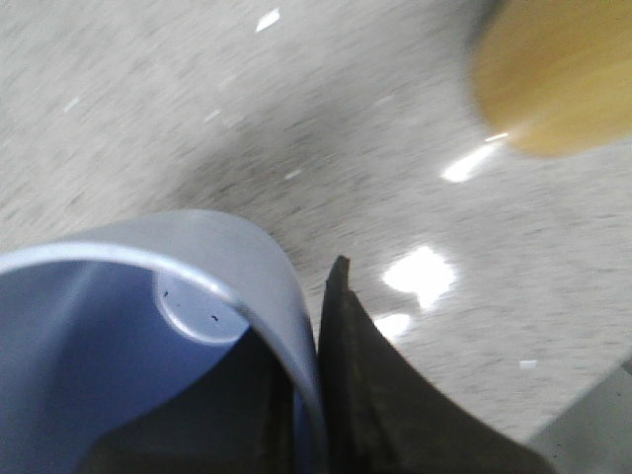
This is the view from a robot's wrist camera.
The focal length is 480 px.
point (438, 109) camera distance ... 24.1 cm
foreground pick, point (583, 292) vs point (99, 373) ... Point (99, 373)
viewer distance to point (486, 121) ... 23.4 cm
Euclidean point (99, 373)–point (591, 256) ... 21.8 cm
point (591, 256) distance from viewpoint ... 23.6 cm
